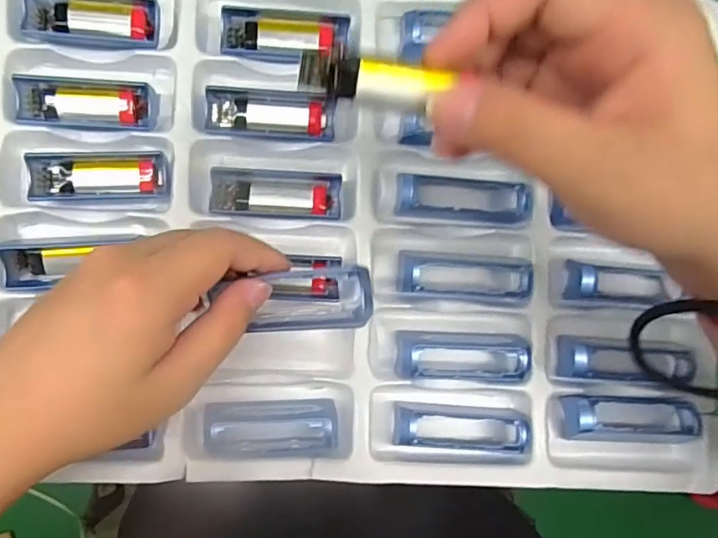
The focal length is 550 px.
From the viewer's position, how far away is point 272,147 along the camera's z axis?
342 mm

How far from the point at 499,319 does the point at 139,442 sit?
0.762ft

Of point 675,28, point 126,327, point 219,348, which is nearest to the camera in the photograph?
point 675,28

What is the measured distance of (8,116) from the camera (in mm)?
306

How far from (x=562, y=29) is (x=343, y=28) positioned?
183 millimetres

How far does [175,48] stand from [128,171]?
80 millimetres

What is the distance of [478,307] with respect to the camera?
349 mm

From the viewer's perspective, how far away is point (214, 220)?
1.055 ft

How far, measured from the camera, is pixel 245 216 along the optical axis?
0.325 metres

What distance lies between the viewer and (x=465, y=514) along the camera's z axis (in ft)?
1.171

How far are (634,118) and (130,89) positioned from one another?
0.876 feet

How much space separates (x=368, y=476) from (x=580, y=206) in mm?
198

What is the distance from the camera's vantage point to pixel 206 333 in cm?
23.1

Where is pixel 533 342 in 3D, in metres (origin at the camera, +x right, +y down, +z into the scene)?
(0.106, 0.046, 0.350)

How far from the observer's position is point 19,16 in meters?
0.310

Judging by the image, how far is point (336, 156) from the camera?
0.351 m

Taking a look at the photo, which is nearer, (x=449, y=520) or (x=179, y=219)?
(x=179, y=219)

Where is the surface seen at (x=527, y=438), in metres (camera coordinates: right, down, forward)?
(0.100, 0.102, 0.337)

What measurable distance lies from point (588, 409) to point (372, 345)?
0.135 m

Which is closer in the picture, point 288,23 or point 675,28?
point 675,28

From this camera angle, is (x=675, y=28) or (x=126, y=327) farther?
(x=126, y=327)

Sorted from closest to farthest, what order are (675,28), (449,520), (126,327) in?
(675,28) < (126,327) < (449,520)

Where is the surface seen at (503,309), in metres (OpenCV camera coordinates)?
(0.089, 0.026, 0.351)
